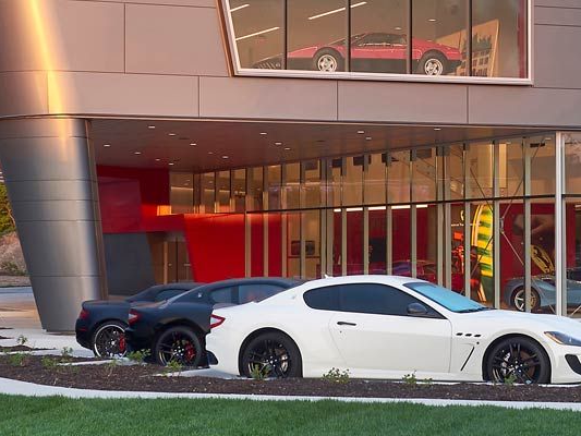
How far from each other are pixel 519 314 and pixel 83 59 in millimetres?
13433

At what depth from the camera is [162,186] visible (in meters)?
45.6

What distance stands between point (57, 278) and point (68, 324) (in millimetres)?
999

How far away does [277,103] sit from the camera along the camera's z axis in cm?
2661

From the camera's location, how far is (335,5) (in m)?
26.8

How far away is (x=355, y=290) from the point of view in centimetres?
1529

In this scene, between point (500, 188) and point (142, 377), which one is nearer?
point (142, 377)

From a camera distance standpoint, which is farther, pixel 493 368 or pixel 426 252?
pixel 426 252

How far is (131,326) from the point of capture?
57.9ft

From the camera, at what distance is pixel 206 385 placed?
45.0ft

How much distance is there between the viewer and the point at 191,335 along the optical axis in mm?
17177

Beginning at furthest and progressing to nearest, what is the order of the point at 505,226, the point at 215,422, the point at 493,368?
1. the point at 505,226
2. the point at 493,368
3. the point at 215,422

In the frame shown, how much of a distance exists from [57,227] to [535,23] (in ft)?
37.3

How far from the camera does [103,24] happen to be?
2539 centimetres

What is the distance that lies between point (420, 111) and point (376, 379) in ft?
44.0

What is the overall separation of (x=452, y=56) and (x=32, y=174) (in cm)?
950

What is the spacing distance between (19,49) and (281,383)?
1381 cm

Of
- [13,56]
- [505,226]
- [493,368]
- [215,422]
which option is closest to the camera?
[215,422]

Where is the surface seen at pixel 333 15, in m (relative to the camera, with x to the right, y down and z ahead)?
(0.92, -4.36, 26.77)

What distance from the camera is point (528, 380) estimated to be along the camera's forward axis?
14226 mm

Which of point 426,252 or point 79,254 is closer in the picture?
point 79,254

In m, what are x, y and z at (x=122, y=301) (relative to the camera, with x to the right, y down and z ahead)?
(-2.68, 1.33, 19.82)

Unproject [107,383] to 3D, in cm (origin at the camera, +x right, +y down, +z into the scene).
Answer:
(-207, 187, 1401)
